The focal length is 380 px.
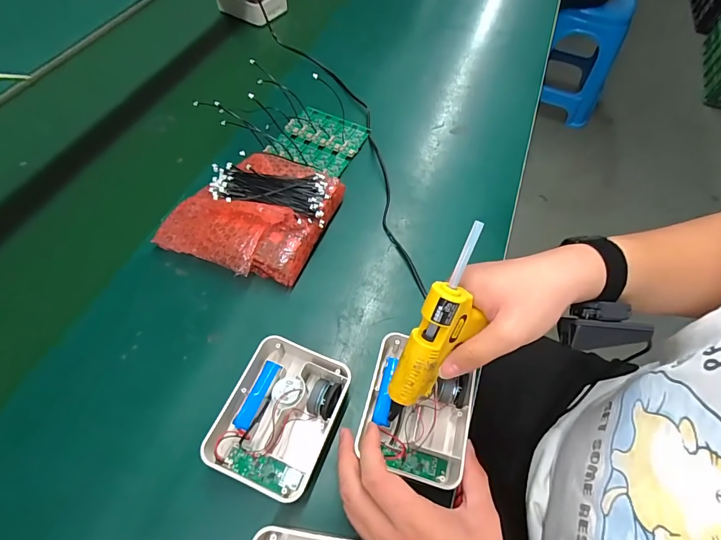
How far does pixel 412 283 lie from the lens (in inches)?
18.97

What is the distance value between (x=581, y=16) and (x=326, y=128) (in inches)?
56.72

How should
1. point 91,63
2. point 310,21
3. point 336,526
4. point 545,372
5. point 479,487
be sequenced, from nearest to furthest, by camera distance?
point 479,487 < point 336,526 < point 545,372 < point 91,63 < point 310,21

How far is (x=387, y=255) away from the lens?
506mm

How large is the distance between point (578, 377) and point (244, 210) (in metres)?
0.47

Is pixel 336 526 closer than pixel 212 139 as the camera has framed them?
Yes

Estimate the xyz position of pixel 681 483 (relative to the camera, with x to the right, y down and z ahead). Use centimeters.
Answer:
(22.2, 14.8, 26.6)

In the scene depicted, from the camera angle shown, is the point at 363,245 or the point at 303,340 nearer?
the point at 303,340

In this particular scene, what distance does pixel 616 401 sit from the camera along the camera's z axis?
1.210 feet

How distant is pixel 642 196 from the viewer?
1834mm

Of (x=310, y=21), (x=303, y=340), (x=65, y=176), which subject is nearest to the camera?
(x=303, y=340)

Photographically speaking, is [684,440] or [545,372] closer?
[684,440]

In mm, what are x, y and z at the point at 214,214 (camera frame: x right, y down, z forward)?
(-179, -69, 474)

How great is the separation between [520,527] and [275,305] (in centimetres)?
43.4

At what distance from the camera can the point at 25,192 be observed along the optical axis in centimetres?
54.6

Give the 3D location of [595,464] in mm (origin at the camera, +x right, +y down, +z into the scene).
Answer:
(217, 180, 355)

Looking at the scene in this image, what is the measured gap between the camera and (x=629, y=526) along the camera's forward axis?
0.29 meters

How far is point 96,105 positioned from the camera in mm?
1062

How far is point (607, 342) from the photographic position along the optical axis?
33.1cm

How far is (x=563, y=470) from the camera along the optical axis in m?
0.40

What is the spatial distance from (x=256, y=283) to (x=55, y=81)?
38.58 inches

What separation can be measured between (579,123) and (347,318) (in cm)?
182.2

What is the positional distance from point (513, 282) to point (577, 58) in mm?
2047
